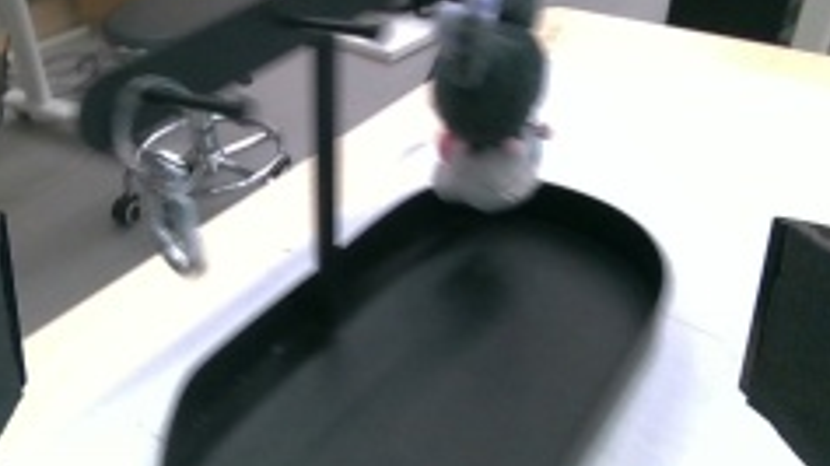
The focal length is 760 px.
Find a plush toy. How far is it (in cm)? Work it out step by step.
Position in the image: (488, 75)
Endpoints: (431, 85), (543, 81)
Span in the image = sqrt((543 - 431)^2 + (85 - 81)^2) = 112 px
Physical span: about 5.5 cm
Distance from the camera = focal length * physical span / span in the image = 760 * 5.5 / 112 = 37.3 cm
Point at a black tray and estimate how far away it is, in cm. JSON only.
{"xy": [383, 422], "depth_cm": 34.8}
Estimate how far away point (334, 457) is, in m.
0.335
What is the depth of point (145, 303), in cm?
45.0
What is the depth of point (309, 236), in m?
0.484
